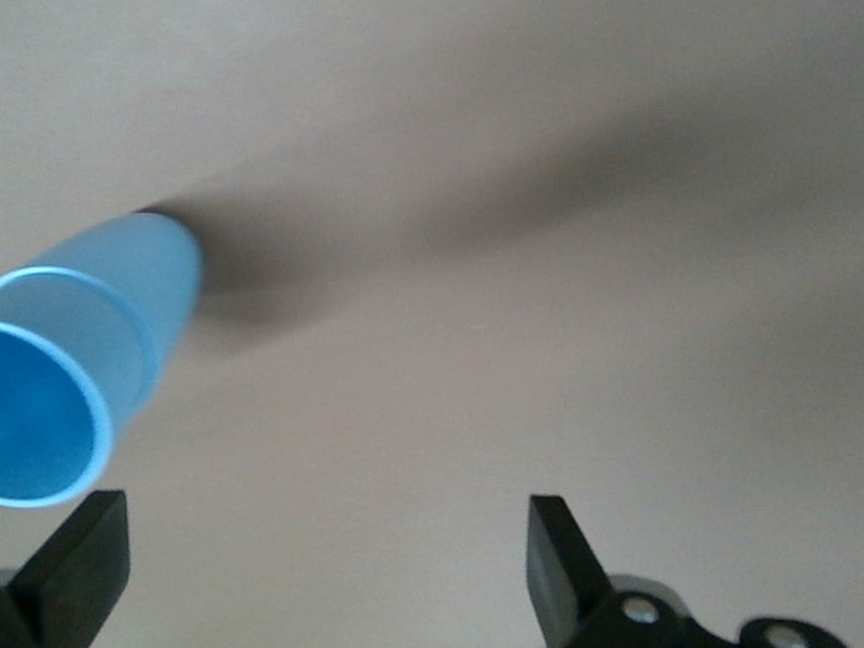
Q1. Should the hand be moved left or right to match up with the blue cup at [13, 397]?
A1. left

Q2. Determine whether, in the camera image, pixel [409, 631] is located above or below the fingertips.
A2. below

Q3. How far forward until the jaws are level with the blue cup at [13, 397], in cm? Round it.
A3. 11

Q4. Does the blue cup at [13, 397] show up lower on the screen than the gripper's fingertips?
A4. no

